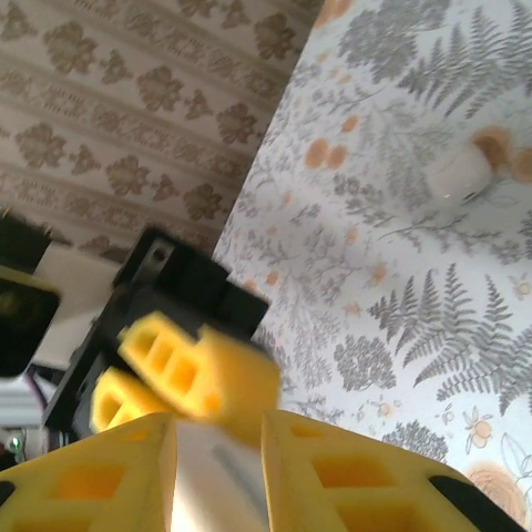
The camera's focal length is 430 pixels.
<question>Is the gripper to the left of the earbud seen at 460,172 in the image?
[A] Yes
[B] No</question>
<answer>A</answer>
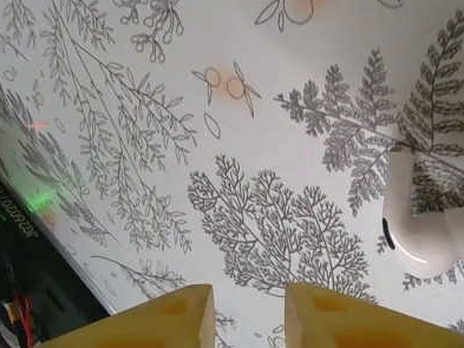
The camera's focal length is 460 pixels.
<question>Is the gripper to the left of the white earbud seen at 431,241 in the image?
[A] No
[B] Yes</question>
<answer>B</answer>
